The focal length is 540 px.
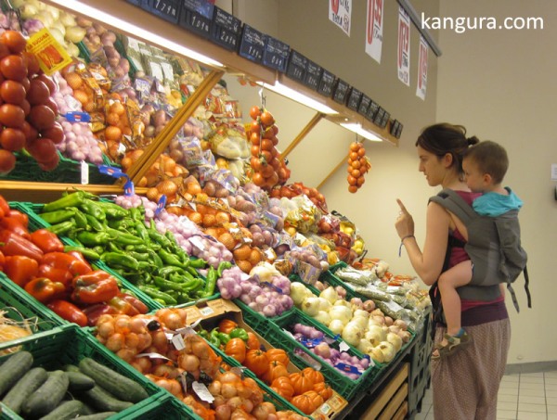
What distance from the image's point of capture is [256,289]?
3.46 metres

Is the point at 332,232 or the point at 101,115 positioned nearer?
the point at 101,115

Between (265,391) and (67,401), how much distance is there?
1178 millimetres

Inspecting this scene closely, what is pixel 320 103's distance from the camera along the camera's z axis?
4.30 metres

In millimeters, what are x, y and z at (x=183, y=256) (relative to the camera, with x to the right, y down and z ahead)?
(-607, 296, 3453)

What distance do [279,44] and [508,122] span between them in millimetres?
4796

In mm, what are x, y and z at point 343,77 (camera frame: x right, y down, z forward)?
(913, -1879, 7664)

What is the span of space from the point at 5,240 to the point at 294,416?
1.58 metres

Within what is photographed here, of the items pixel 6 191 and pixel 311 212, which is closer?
pixel 6 191

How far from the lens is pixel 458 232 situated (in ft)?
9.50

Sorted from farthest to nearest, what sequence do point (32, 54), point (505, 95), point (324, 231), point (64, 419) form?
point (505, 95)
point (324, 231)
point (32, 54)
point (64, 419)

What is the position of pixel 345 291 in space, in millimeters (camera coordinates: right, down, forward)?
(573, 696, 4613)

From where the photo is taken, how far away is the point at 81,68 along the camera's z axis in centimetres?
393

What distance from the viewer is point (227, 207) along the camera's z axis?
432 centimetres

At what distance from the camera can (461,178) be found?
9.98 feet

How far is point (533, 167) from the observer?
23.0 feet

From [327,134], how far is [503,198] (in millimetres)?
5127

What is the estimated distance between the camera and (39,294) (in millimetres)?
2299

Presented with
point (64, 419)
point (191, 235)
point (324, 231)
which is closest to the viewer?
point (64, 419)

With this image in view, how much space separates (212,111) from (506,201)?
10.9 feet

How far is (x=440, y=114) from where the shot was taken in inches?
283

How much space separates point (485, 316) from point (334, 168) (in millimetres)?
4947

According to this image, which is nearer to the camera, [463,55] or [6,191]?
[6,191]
